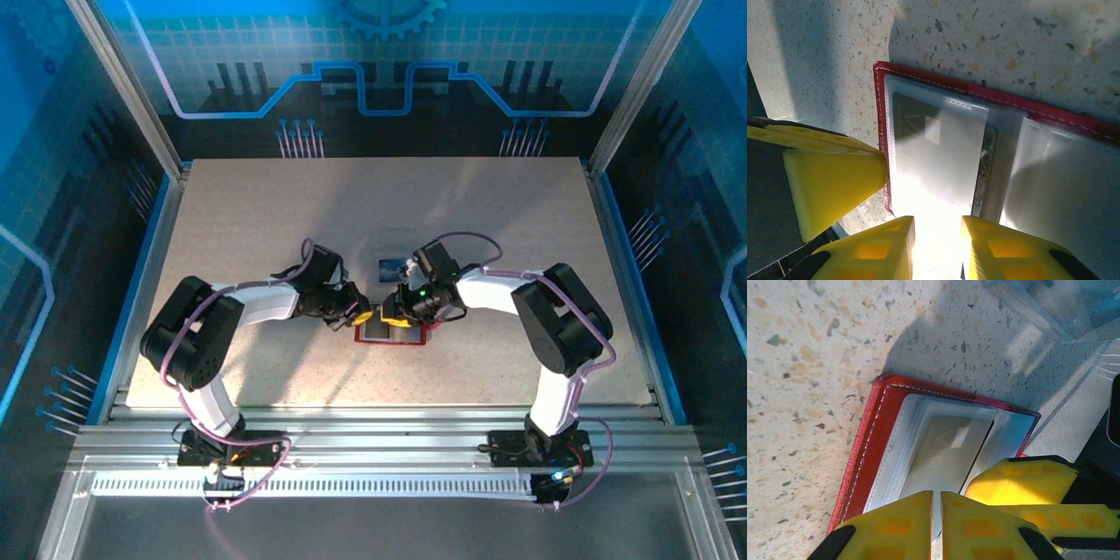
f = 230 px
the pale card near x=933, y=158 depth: 4 inches
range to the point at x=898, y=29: 4 inches
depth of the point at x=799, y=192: 3 inches
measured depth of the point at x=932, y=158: 4 inches
